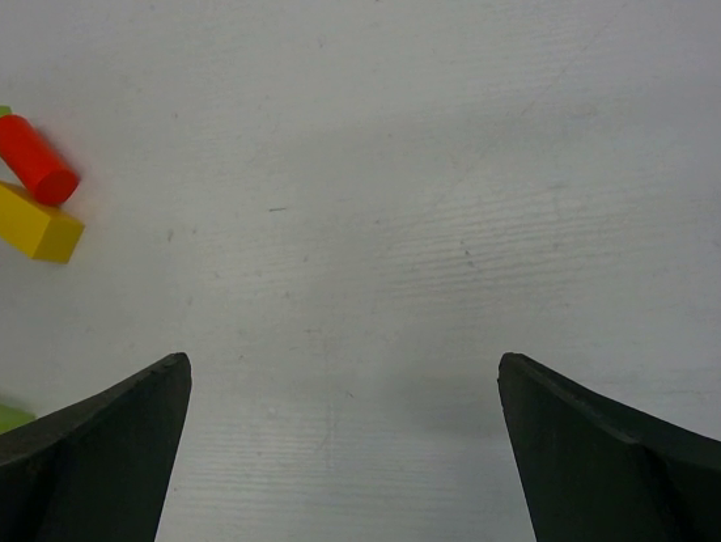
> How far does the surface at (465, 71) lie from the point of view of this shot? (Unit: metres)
About 0.241 m.
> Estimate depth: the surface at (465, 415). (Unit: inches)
About 8.9 in.
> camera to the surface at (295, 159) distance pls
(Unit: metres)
About 0.258 m.
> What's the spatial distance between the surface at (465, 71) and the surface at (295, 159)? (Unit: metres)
About 0.090 m.
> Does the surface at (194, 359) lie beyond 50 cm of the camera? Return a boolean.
False
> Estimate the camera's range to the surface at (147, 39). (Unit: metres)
About 0.283 m.
